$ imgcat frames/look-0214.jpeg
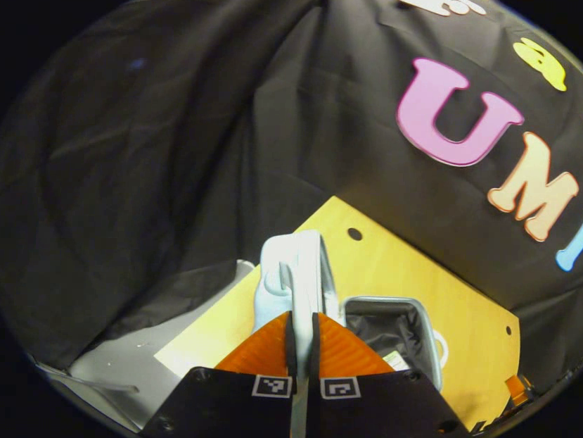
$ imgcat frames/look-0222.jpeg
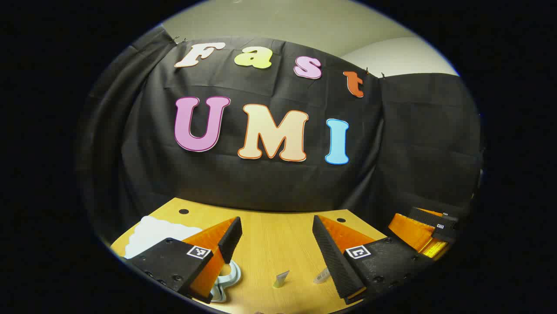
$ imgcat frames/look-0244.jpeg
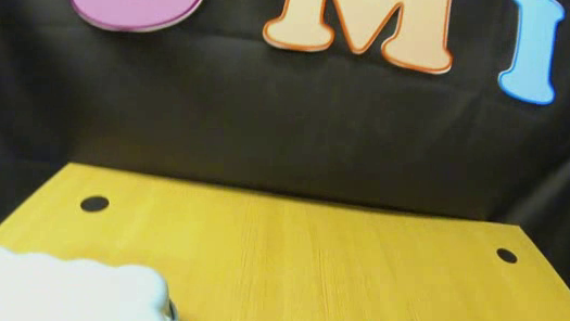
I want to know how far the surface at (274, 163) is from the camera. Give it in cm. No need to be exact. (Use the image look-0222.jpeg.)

63 cm

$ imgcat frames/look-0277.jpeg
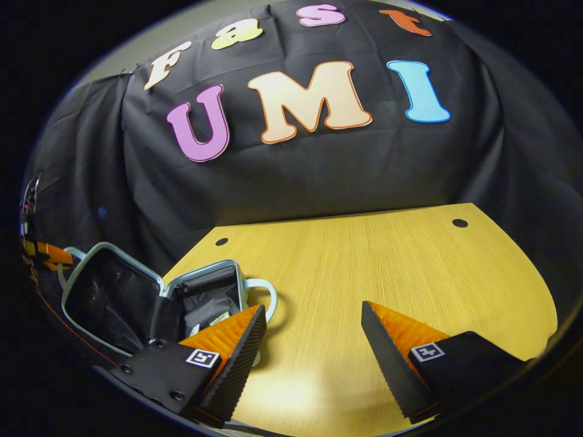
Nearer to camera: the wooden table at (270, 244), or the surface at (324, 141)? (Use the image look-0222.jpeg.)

the wooden table at (270, 244)

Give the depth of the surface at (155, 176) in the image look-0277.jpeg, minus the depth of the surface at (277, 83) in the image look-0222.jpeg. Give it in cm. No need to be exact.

17 cm

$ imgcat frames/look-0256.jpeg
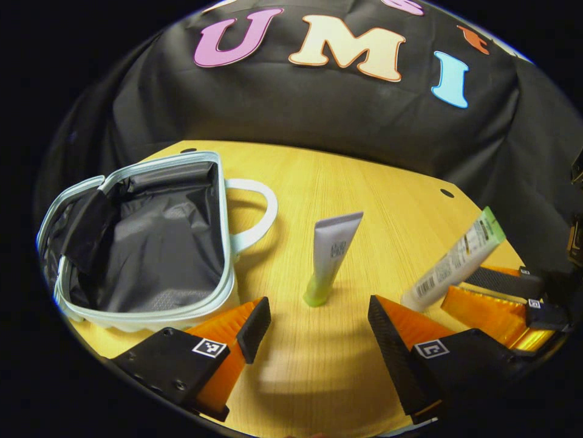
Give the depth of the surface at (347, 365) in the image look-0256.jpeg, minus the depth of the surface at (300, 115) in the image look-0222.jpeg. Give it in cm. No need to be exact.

-49 cm

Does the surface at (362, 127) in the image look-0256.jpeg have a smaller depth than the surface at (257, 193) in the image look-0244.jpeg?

yes

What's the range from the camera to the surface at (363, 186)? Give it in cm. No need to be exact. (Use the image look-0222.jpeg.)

69 cm

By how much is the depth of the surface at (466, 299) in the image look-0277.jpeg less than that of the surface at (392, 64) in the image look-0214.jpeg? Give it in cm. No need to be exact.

18 cm

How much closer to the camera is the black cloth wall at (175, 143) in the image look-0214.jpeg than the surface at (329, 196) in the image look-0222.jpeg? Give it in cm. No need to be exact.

18 cm

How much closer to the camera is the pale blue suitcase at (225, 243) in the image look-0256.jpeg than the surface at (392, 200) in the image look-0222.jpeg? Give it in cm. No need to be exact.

41 cm

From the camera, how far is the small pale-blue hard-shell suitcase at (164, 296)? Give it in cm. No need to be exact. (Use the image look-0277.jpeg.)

37 cm

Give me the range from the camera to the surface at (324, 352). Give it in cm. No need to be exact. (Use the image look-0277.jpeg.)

26 cm

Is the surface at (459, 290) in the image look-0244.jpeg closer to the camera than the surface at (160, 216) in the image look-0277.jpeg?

yes

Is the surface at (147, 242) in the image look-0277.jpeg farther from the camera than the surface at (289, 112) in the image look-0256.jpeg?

yes

